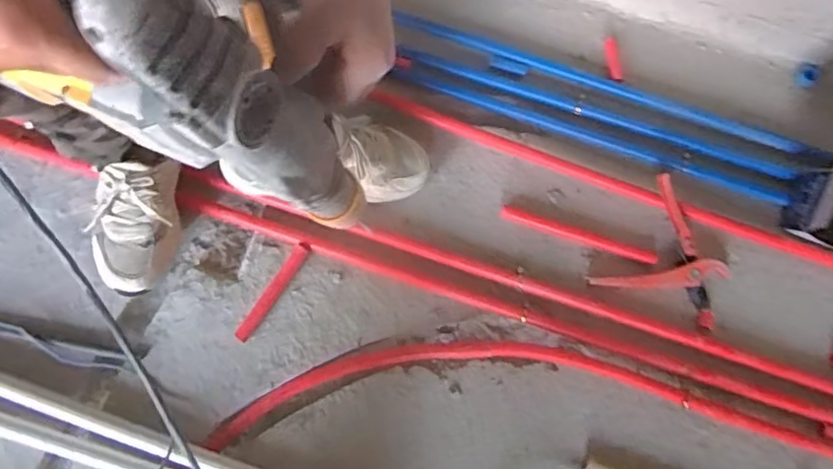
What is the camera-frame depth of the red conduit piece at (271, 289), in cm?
85.4
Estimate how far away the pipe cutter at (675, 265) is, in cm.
89.4
